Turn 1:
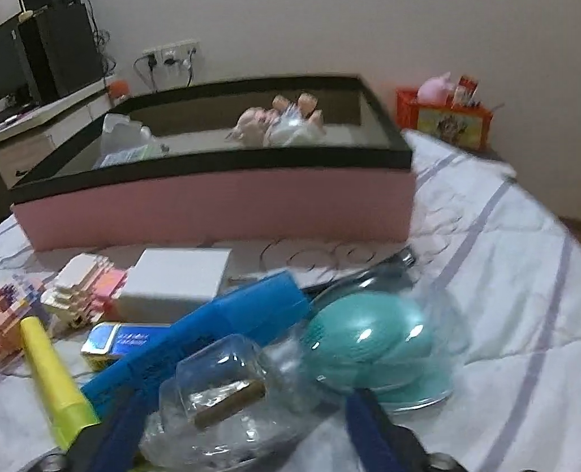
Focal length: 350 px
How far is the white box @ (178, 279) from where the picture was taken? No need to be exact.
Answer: approx. 16 centimeters
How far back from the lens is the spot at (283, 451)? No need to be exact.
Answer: approx. 11 centimeters
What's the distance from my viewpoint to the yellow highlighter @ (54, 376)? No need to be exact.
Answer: approx. 11 centimeters
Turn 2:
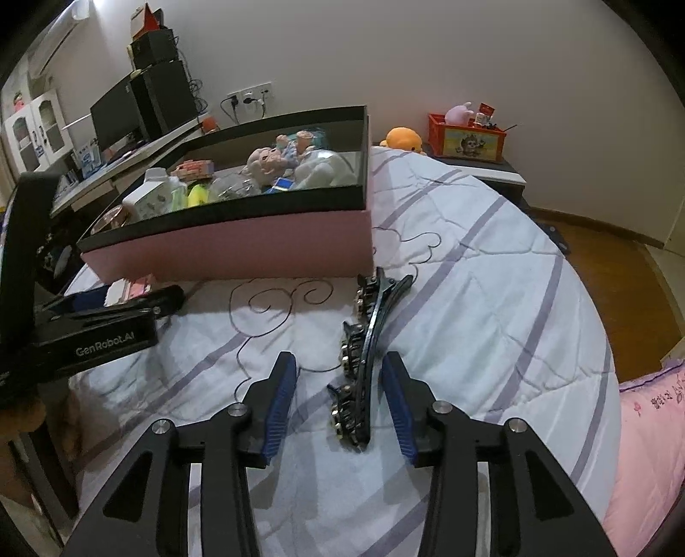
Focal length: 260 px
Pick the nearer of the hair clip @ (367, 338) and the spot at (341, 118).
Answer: the hair clip @ (367, 338)
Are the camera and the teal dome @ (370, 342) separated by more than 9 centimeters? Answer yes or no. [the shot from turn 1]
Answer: yes
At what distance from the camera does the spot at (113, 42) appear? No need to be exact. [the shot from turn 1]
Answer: approx. 115 centimeters
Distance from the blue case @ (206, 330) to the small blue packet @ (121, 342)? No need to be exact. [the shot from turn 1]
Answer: approx. 5 centimeters
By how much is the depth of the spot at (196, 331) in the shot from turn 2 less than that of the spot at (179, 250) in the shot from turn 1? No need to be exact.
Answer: 3 centimeters
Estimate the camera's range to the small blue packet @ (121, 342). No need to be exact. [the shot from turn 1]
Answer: approx. 14 centimeters
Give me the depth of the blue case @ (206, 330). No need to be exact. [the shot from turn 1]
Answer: approx. 12 centimeters
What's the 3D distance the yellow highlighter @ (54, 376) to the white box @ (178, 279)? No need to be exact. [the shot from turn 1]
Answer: approx. 7 centimeters
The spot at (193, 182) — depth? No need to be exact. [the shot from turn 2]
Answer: approx. 27 centimeters
